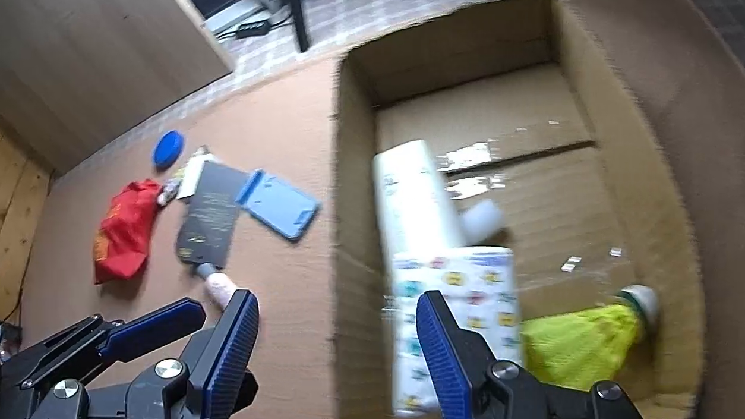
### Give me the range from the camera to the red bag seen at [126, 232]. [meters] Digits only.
0.346

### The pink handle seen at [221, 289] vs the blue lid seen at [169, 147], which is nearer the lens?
pink handle

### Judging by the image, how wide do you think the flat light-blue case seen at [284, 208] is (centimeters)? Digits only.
4.1

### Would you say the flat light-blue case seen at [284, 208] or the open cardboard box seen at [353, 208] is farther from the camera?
flat light-blue case

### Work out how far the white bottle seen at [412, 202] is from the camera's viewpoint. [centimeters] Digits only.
21.0

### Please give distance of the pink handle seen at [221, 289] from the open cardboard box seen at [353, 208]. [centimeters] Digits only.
13.1

